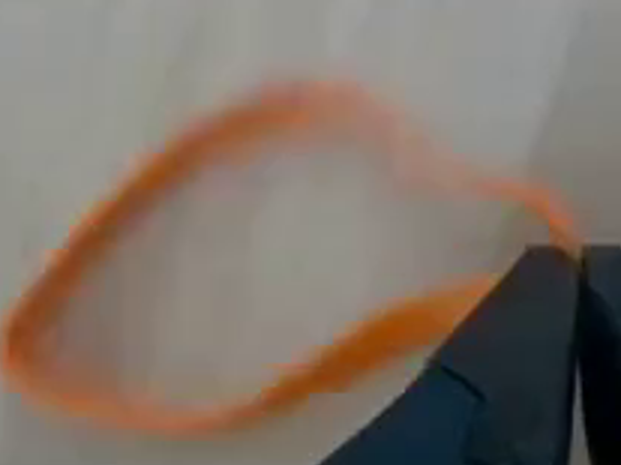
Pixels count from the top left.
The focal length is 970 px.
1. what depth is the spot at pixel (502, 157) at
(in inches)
4.6 in.
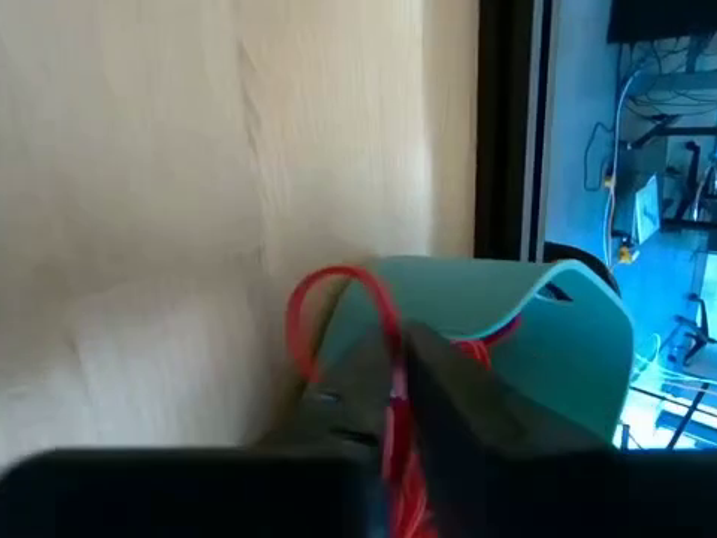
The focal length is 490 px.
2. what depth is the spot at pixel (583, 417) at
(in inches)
7.3 in.
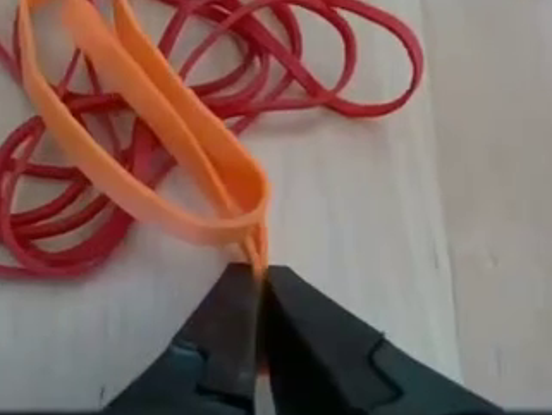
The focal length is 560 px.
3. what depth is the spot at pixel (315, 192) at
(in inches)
5.0 in.
